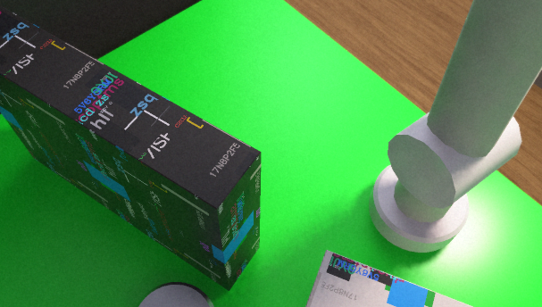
Q: Depth reading at the spot at (79,195) (centimeters)? Roughly is fine. Tell me briefly.
A: The spot at (79,195) is at a depth of 59 centimeters.
Q: Camera-to-spot at (504,201) range (centimeters)? Roughly is fine. Use a full sentence.
A: From the viewpoint of this photo, the spot at (504,201) is 60 centimeters away.
Q: Who's farther from the camera here, the spot at (471,155) or the spot at (302,283)? Use a full sentence.
A: Of the spot at (471,155) and the spot at (302,283), the one with the larger depth is the spot at (302,283).
Q: From this vantage point, how far off is the spot at (353,295) (centimeters)? Roughly is fine. Use a full sentence.
A: The spot at (353,295) has a depth from the camera of 44 centimeters.
Q: Guess how far the spot at (454,228) is from the lens. (Unit: centimeters) Roughly is fine. Use a full sentence.
A: The image puts the spot at (454,228) at a depth of 55 centimeters.
Q: Could you estimate how far the spot at (393,229) is from the camera (centimeters)? Roughly is fine. Use a full sentence.
A: Relative to the camera, the spot at (393,229) sits at a depth of 55 centimeters.
